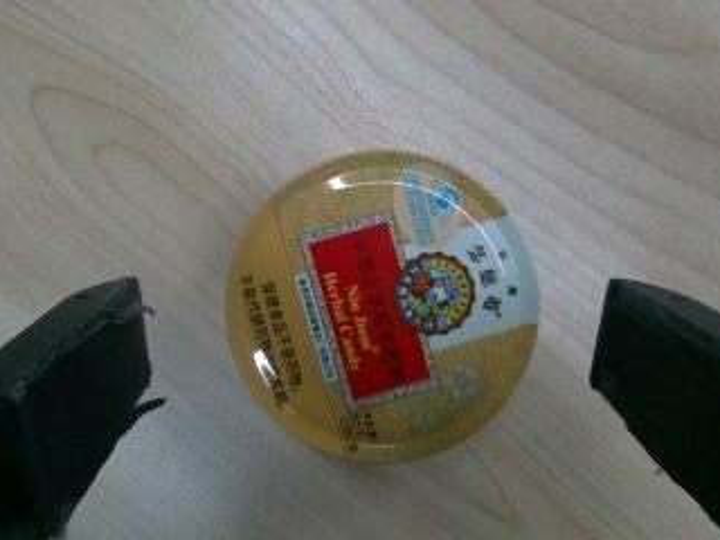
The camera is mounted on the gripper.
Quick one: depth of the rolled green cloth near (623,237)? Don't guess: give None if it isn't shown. None
In this picture, how far from the camera is the spot at (68,75)? Approximately 0.12 meters
How far is it from the round candy tin near (383,304) over to the spot at (64,185)? Don't guess: give None if it isn't shown. Approximately 0.09 meters
What is the direct line distance between the spot at (631,313) and the spot at (286,502)? Approximately 0.10 meters
